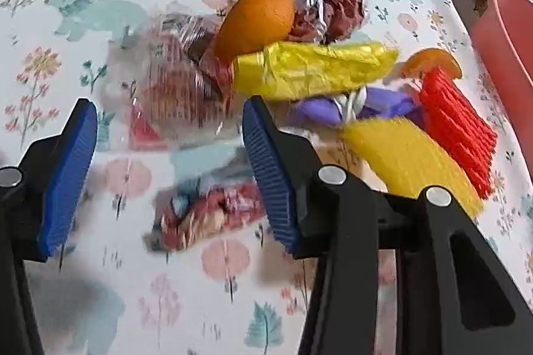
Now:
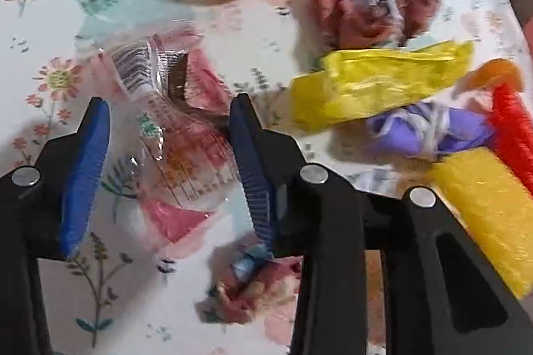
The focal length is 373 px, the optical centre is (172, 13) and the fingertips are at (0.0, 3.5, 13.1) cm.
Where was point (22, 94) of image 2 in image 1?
[13, 74]
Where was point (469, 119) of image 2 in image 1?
[393, 96]
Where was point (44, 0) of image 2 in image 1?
[30, 7]
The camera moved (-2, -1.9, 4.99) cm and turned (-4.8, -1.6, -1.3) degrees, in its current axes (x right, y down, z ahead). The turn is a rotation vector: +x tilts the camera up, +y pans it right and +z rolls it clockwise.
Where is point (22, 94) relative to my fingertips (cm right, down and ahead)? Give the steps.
Match in image 1: (13, 74)
Lens distortion: large, but it mostly cancels out here
With the camera's turn undone = (13, 74) rotated by (4.8, 1.6, 1.3) degrees = (26, 38)
Parallax in y = 38 − 94 = -56 px
Pixels from centre = 38 − 13 = 25 px
Depth = (focal length × move down − pixels from centre × move ahead) / parallax = (373 × (-1.9) − 25 × 4.99) / (-56) = (-708.7 − 124.75) / (-56) = -833.45 / (-56) = 14.9 cm
Right of the camera ≈ -6.4 cm
Down from the camera ≈ 3.5 cm
From the fingertips = (right, down, depth) − fingertips = (-6.4, 3.5, 14.9) − (0.0, 3.5, 13.1) = (-6.4, 0.0, 1.8) cm
Between the fingers? no
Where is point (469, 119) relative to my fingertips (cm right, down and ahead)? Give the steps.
Match in image 1: (393, 96)
Lens distortion: too large to triangulate
Depth ≈ 14.4 cm
Right of the camera ≈ 15.7 cm
Down from the camera ≈ 5.6 cm
From the fingertips = (right, down, depth) − fingertips = (15.7, 5.6, 14.4) − (0.0, 3.5, 13.1) = (15.7, 2.1, 1.3) cm
Between the fingers? no
